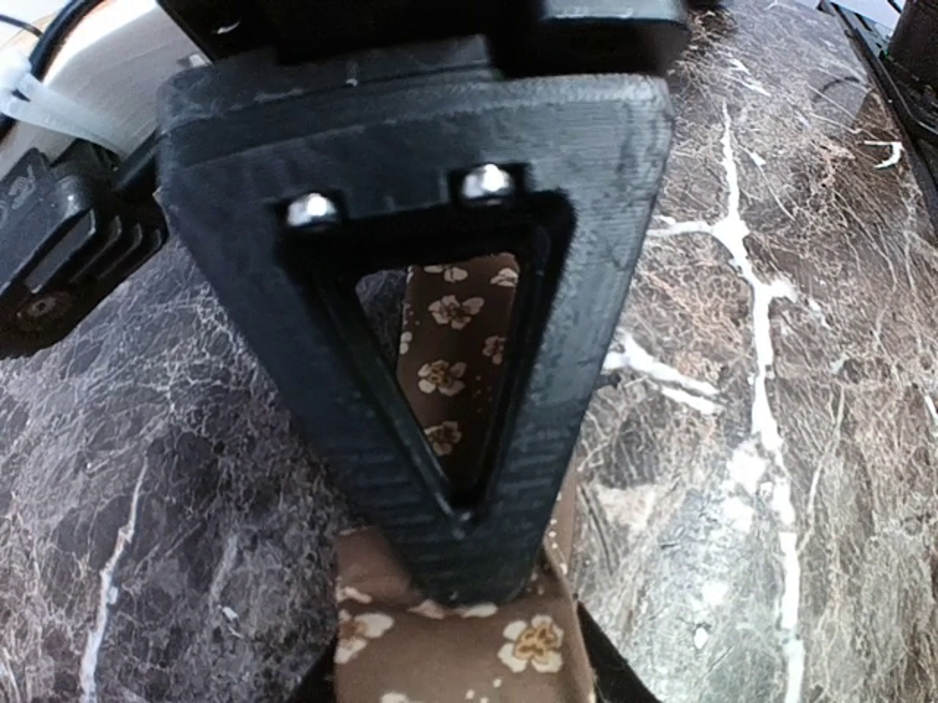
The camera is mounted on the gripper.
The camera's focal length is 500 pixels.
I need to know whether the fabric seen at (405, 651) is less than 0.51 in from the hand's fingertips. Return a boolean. False
